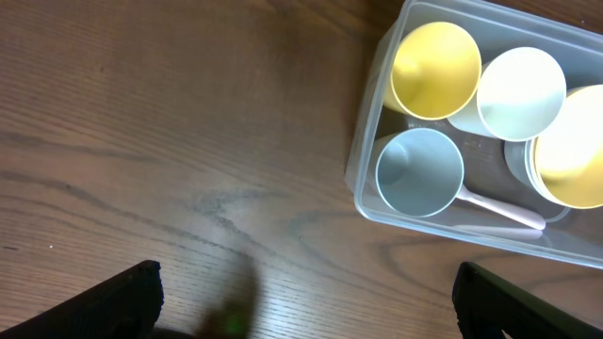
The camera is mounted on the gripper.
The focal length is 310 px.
Operator: How wide is the white cup at column 512, row 109, so I know how far to open the claw? Tell me briefly.
Robot: roughly 71 mm
Operator: Next: the yellow bowl at column 568, row 154 or the container, which is closer to the camera? Tell me briefly.
Robot: The container is in front.
Operator: Judging from the image, how far is the white cup at column 512, row 109 from the yellow bowl at column 568, row 154? Tell me briefly.
Robot: Somewhere around 129 mm.
